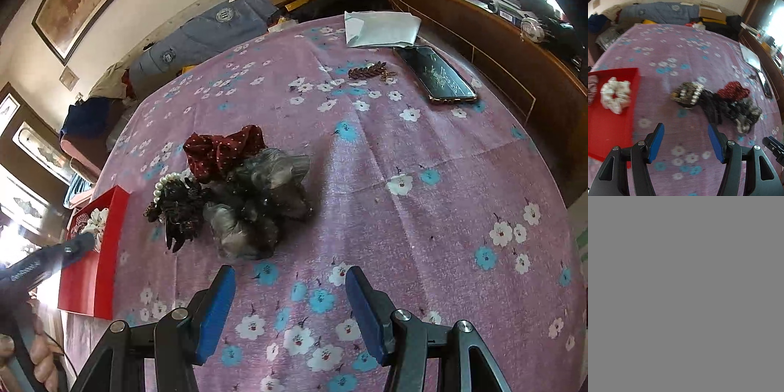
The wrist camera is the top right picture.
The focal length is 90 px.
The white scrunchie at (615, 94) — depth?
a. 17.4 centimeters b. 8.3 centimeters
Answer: a
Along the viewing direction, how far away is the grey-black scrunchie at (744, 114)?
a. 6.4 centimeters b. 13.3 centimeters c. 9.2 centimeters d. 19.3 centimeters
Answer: d
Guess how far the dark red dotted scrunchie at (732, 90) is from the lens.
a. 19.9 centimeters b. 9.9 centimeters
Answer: a
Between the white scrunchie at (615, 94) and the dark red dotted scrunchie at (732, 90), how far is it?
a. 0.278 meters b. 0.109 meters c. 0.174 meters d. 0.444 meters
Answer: a
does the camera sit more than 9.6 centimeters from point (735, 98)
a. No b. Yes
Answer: b
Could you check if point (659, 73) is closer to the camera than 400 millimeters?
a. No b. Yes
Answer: b
